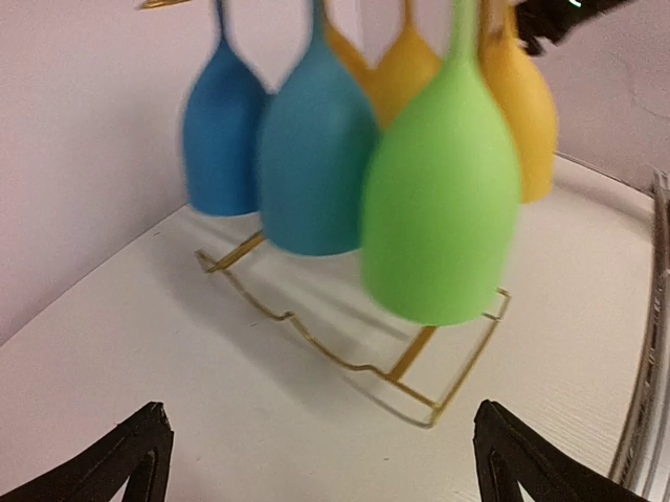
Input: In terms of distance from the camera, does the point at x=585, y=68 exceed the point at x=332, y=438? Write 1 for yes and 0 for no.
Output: 1
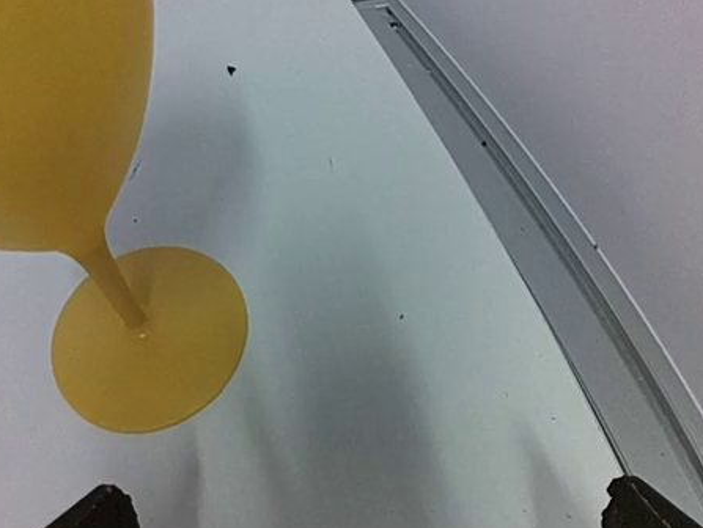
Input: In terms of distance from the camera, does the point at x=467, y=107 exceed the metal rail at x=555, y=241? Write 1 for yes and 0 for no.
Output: 1
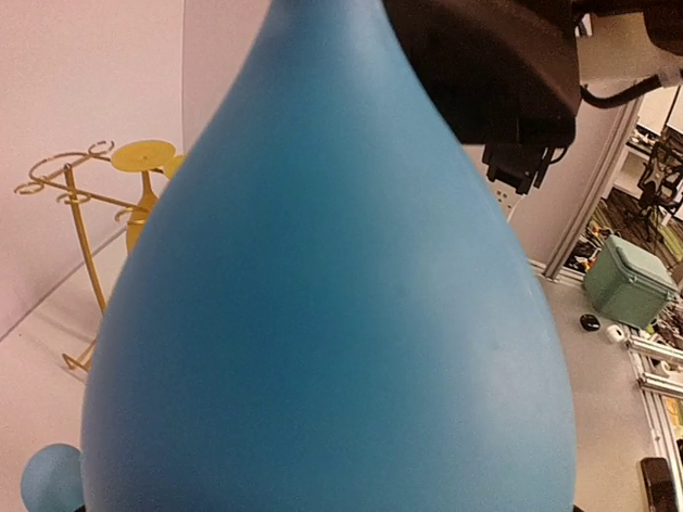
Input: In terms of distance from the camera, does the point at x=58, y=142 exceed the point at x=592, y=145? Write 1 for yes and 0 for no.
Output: 0
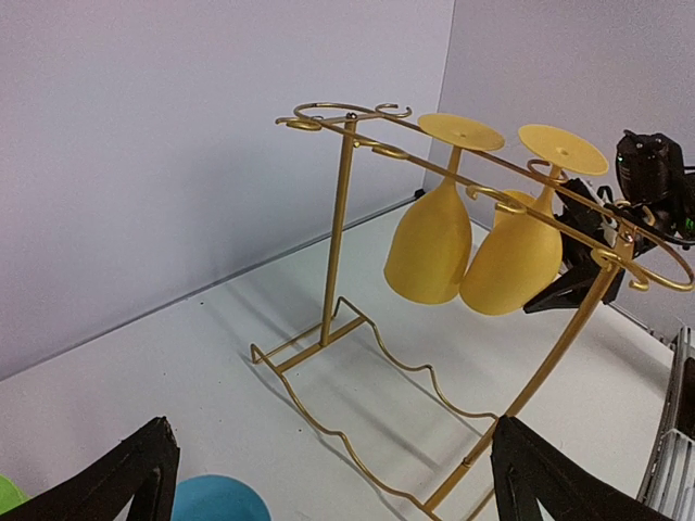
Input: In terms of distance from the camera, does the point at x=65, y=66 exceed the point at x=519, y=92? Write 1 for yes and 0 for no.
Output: 0
